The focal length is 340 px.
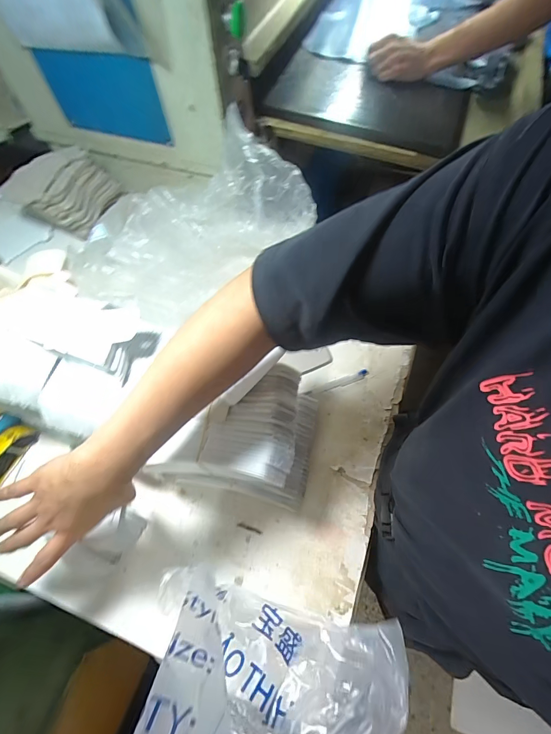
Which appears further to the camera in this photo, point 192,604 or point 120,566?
point 120,566

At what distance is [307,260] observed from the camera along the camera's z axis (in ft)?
0.833

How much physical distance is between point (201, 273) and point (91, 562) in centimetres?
44.9

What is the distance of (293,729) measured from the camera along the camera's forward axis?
0.942ft

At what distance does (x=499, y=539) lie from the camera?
0.240 meters

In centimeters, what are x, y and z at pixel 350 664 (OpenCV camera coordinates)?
(7.1, 28.2, 32.0)

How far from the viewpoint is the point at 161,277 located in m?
0.548

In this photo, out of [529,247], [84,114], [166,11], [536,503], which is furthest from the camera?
[84,114]

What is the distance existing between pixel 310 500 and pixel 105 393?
0.318 meters

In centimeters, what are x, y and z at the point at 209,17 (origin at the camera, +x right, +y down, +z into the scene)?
(-8.1, -43.1, 41.6)

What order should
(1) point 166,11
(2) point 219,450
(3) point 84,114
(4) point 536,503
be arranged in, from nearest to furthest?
(4) point 536,503 < (2) point 219,450 < (1) point 166,11 < (3) point 84,114

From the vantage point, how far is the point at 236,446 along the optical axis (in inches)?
14.86

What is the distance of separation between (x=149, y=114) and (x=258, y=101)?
20.0cm

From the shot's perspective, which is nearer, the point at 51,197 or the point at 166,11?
the point at 166,11

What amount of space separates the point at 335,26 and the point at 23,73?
0.787m

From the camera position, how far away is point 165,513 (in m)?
0.497

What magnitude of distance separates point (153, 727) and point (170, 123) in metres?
0.750

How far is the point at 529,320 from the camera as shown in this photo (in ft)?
0.668

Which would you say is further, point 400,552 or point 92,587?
point 92,587

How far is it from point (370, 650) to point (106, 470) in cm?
29.9

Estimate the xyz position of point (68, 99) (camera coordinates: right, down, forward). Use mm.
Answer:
(-370, -479, 604)

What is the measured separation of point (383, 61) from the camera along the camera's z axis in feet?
2.435

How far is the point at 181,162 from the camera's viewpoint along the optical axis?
2.169ft
